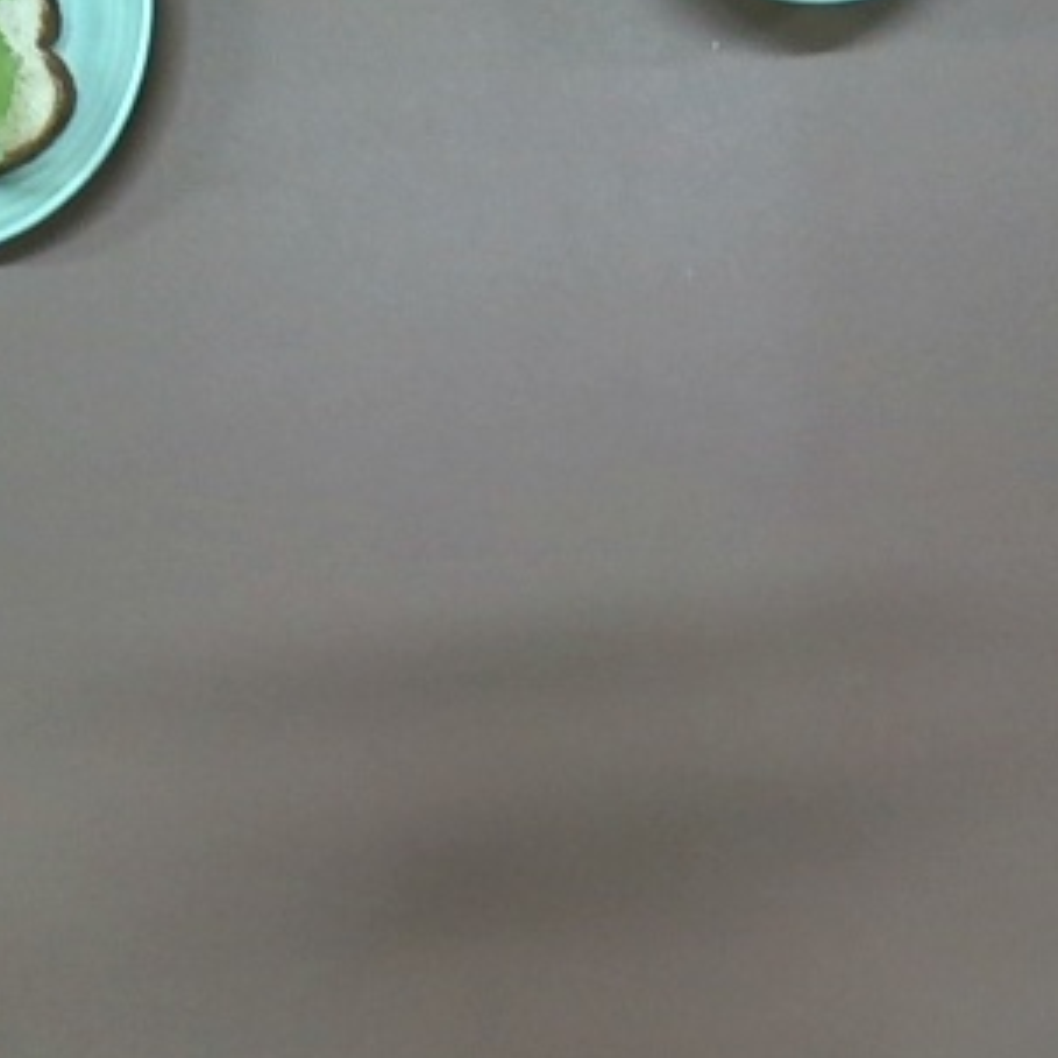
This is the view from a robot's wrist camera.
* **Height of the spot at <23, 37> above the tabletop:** 2 cm
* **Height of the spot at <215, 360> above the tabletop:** 0 cm
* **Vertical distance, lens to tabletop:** 56 cm
